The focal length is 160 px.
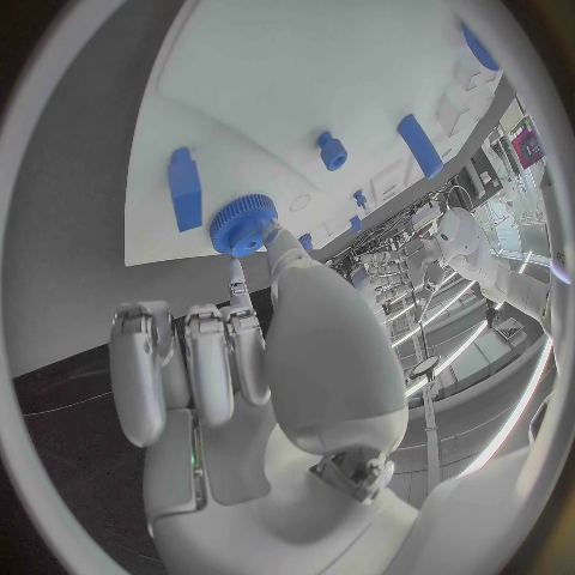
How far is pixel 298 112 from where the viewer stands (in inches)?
2.14

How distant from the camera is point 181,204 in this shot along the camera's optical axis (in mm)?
54

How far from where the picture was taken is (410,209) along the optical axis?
0.50 metres

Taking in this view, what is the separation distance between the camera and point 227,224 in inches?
4.32

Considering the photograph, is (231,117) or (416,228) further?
(416,228)

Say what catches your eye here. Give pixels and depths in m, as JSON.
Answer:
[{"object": "blue block", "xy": [182, 187], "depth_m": 0.052}]

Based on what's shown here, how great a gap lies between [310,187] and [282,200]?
30mm

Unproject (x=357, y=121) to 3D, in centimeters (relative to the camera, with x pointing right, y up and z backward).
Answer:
(4.3, 7.6, -6.8)

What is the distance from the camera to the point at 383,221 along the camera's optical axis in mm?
530

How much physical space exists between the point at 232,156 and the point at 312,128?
1.72 inches

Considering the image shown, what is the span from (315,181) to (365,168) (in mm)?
87

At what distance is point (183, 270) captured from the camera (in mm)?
169

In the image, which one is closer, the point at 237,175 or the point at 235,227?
the point at 237,175

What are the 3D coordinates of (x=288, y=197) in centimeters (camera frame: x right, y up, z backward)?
(0.5, 6.6, -13.8)

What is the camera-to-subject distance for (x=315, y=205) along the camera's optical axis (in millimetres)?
179

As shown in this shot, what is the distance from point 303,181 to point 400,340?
16.822 feet

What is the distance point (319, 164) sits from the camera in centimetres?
9.4

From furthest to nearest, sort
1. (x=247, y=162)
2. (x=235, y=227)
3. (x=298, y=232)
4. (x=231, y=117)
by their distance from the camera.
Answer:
(x=298, y=232) > (x=235, y=227) > (x=247, y=162) > (x=231, y=117)
